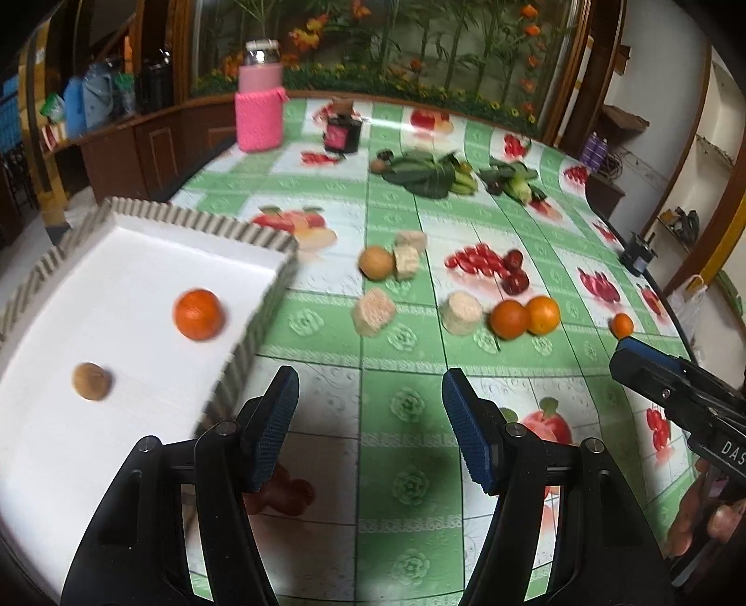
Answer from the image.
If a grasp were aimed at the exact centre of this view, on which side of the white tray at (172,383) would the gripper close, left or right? right
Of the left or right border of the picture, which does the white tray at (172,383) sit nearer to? left
